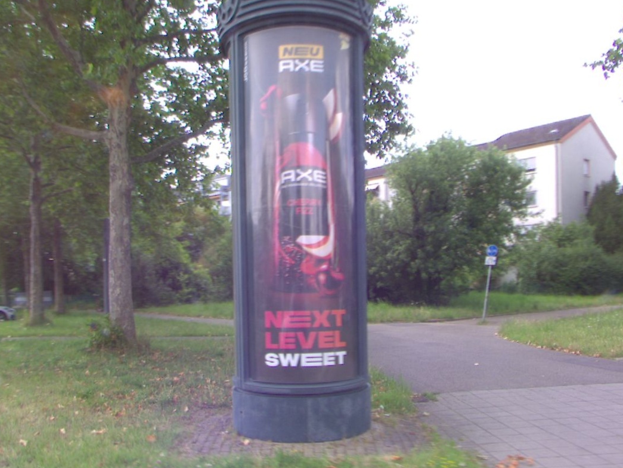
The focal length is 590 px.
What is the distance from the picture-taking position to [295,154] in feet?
19.3

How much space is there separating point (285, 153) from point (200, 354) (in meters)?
7.39

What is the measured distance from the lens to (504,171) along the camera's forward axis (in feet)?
99.1

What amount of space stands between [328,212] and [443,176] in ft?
76.7

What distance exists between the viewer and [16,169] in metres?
29.7

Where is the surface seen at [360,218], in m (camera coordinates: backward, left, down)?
(-6.20, -0.51, -0.15)

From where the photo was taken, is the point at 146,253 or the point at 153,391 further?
the point at 146,253

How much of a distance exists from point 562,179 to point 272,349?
4903 cm

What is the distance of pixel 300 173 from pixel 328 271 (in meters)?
0.97

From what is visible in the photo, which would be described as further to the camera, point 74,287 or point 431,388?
point 74,287

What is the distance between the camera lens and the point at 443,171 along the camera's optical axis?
94.1 feet

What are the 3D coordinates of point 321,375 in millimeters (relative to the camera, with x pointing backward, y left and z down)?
(-5728, -104, 1352)

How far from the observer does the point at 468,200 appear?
30.6 m

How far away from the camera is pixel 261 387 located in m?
5.70

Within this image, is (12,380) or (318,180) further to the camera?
(12,380)

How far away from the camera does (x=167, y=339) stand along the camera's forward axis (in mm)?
15817

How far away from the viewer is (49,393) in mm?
7883

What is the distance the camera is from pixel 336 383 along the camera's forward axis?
5748mm

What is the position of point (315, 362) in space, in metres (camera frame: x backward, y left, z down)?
(-5.74, -0.03, 1.23)

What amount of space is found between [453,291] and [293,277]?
105ft

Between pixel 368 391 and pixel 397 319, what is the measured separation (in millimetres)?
17784

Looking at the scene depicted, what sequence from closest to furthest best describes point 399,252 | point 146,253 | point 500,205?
1. point 399,252
2. point 500,205
3. point 146,253

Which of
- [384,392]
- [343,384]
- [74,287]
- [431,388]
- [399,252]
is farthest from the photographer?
[74,287]
